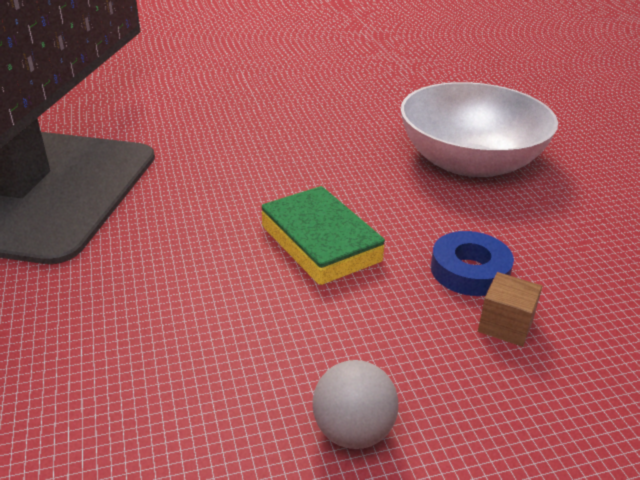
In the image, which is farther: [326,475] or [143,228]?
[143,228]

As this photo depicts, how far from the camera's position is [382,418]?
1.398 feet

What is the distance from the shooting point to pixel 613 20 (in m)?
1.196

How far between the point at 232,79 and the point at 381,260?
1.473ft

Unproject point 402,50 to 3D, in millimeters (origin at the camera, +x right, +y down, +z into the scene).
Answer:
(128, -293, 1055)

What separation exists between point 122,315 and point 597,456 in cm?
37.0

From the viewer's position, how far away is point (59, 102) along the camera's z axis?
0.879m

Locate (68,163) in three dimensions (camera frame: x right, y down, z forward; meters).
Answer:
(-0.270, -0.082, 0.733)

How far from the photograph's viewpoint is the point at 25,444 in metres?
0.452

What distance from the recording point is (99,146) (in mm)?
765

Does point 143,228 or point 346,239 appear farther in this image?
point 143,228

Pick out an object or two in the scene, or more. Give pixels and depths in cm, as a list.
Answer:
- sponge [322,234]: 60.9 cm

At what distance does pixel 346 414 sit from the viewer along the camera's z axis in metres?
0.422

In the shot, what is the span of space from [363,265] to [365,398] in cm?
19.9

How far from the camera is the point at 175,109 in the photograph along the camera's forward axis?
86.9cm

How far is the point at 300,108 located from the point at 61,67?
301mm

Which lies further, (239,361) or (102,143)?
(102,143)

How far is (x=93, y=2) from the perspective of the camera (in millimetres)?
742
